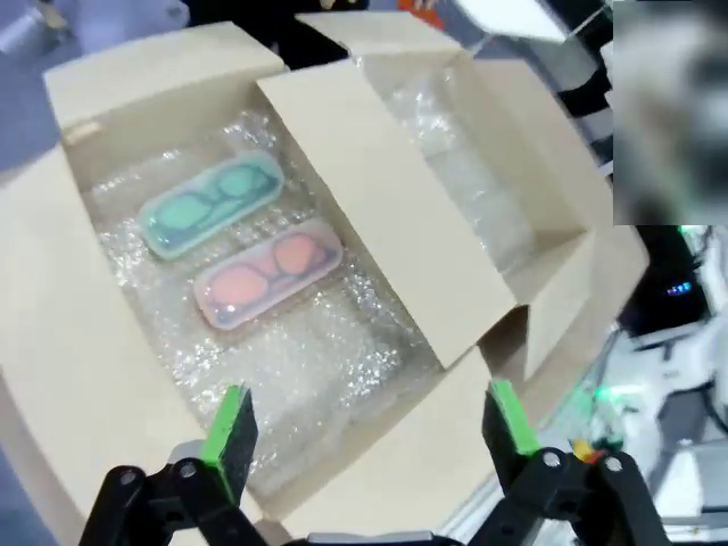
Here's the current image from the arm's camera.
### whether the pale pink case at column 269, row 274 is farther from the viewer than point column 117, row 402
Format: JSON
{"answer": true}

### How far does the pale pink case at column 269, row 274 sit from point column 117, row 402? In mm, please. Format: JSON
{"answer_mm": 215}

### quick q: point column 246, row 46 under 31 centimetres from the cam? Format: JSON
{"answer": false}

